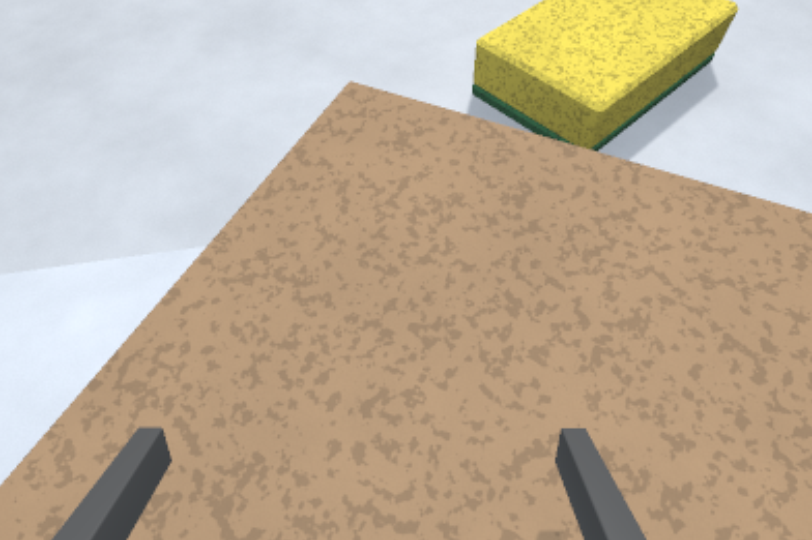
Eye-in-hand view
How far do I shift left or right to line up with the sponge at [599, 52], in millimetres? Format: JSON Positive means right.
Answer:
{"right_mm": 101}
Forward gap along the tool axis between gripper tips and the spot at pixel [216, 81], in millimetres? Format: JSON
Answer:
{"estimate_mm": 215}
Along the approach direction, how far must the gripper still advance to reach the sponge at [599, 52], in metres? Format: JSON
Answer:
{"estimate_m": 0.167}
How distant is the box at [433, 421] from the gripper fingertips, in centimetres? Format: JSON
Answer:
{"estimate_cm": 3.1}
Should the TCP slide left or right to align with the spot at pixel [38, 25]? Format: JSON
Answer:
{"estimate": "left"}
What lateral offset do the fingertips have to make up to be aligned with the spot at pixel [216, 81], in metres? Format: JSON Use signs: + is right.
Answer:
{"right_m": -0.096}
